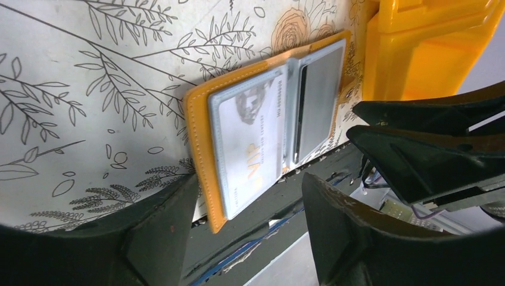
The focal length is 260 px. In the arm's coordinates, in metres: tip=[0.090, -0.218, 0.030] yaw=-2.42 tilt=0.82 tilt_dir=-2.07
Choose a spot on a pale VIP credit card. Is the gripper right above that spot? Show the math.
Pale VIP credit card: at (249, 134)
Spot straight below the gripper: (234, 167)
Gap right in the image: about 0.014 m
Gap up in the image: about 0.017 m
Image right, in the arm's axes = (cos(yaw), sin(yaw)) = (cos(-2.42), sin(-2.42)) = (-0.751, -0.661)
Image up, in the arm's axes = (-sin(yaw), cos(yaw)) = (0.661, -0.751)
Move = gap right * image right + gap up * image up = 0.014 * (-0.751, -0.661) + 0.017 * (0.661, -0.751) = (0.001, -0.022) m
New position = tip + move = (0.090, -0.218) + (0.001, -0.022) = (0.091, -0.240) m
Distance to move = sqrt(0.001^2 + (-0.022)^2) = 0.022 m
Lined up (within 0.02 m)? 0.022 >= 0.02, so no
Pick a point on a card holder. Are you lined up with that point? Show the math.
Card holder: at (260, 110)
Spot straight below the gripper: (234, 167)
Gap right in the image: about 0.023 m
Gap up in the image: about 0.031 m
Image right, in the arm's axes = (cos(yaw), sin(yaw)) = (cos(-2.42), sin(-2.42)) = (-0.751, -0.661)
Image up, in the arm's axes = (-sin(yaw), cos(yaw)) = (0.661, -0.751)
Move = gap right * image right + gap up * image up = 0.023 * (-0.751, -0.661) + 0.031 * (0.661, -0.751) = (0.003, -0.038) m
New position = tip + move = (0.090, -0.218) + (0.003, -0.038) = (0.093, -0.256) m
Distance to move = sqrt(0.003^2 + (-0.038)^2) = 0.038 m
Lined up (within 0.02 m)? 0.038 >= 0.02, so no
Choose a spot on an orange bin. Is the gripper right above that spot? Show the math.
Orange bin: at (430, 35)
Spot straight below the gripper: (234, 167)
Gap right in the image: about 0.157 m
Gap up in the image: about 0.060 m
Image right, in the arm's axes = (cos(yaw), sin(yaw)) = (cos(-2.42), sin(-2.42)) = (-0.751, -0.661)
Image up, in the arm's axes = (-sin(yaw), cos(yaw)) = (0.661, -0.751)
Move = gap right * image right + gap up * image up = 0.157 * (-0.751, -0.661) + 0.060 * (0.661, -0.751) = (-0.078, -0.149) m
New position = tip + move = (0.090, -0.218) + (-0.078, -0.149) = (0.012, -0.367) m
Distance to move = sqrt((-0.078)^2 + (-0.149)^2) = 0.168 m
Lined up (within 0.02 m)? 0.168 >= 0.02, so no
